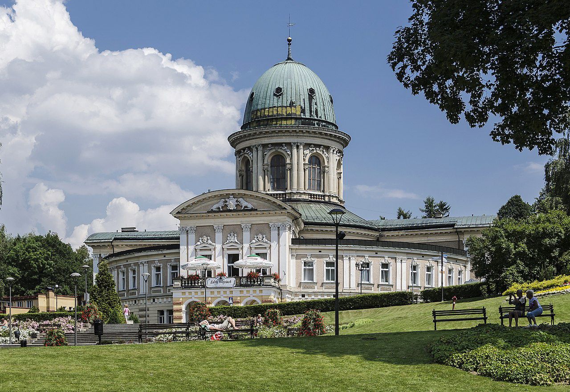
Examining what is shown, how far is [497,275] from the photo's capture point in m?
57.2

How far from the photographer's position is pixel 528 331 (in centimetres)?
2559

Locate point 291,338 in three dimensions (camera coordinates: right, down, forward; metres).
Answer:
(0.23, 5.49, 31.50)

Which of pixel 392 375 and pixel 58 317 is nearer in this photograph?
pixel 392 375

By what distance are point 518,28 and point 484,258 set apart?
3325 cm

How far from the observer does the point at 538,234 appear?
187 ft

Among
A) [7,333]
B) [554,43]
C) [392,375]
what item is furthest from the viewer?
[7,333]

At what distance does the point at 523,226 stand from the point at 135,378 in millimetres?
40707

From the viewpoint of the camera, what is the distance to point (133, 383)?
21.9 m

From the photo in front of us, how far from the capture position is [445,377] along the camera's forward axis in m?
22.3

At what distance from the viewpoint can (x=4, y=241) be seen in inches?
2427

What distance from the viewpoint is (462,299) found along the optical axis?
58969 mm

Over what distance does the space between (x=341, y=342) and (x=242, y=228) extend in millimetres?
40899

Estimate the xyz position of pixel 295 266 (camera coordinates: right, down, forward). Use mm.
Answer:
(936, 5995, 70125)

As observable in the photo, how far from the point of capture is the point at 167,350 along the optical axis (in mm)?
28188

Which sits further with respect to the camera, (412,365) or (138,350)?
(138,350)

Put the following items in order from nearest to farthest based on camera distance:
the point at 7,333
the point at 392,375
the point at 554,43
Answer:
the point at 392,375 < the point at 554,43 < the point at 7,333

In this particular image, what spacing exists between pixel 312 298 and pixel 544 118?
42.4 m

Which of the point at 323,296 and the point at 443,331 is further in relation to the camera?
the point at 323,296

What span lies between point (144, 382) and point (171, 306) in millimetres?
51444

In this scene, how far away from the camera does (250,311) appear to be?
5922 cm

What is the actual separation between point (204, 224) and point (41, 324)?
57.4ft

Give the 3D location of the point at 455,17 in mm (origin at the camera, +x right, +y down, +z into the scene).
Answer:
(6056, -6316, 29000)
